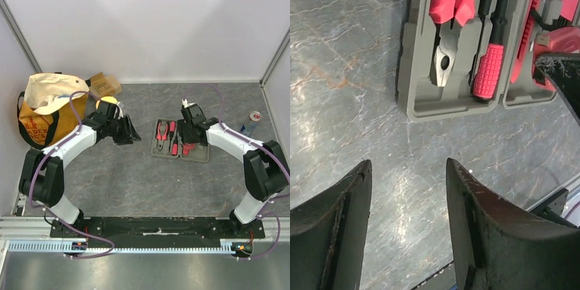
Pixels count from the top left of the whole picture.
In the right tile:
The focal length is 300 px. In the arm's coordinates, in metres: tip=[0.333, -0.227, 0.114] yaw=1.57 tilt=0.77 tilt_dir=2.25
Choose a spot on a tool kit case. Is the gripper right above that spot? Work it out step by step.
Tool kit case: at (409, 89)
Going straight down, the gripper lands at: (327, 110)
Error right in the picture ~ 0.060 m
Error up in the picture ~ 0.011 m
Picture right, in the arm's axes = (cos(yaw), sin(yaw)) = (cos(1.57), sin(1.57)) = (0.001, 1.000)
Picture up, in the arm's axes = (-sin(yaw), cos(yaw)) = (-1.000, 0.001)
Move = error right * picture right + error up * picture up = 0.060 * (0.001, 1.000) + 0.011 * (-1.000, 0.001) = (-0.011, 0.060) m
Goal = tip + move = (0.333, -0.227) + (-0.011, 0.060) = (0.322, -0.167) m
Length of the move = sqrt((-0.011)**2 + 0.060**2) = 0.061 m
Lined up (within 0.02 m)? 0.061 >= 0.02, so no
